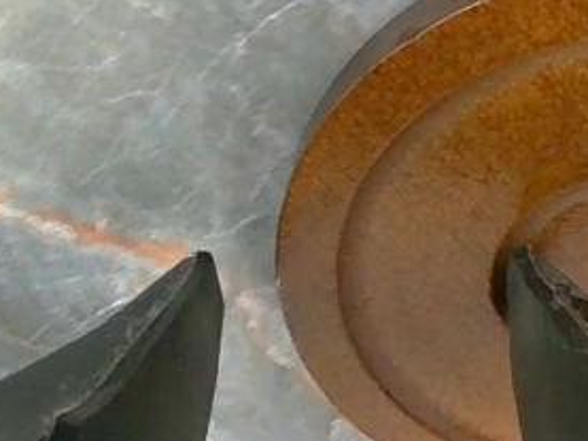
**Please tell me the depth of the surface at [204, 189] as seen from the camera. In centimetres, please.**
15.8

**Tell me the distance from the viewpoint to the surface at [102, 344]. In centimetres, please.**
10.5

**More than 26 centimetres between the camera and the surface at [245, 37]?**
nope

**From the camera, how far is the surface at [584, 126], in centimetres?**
13.2

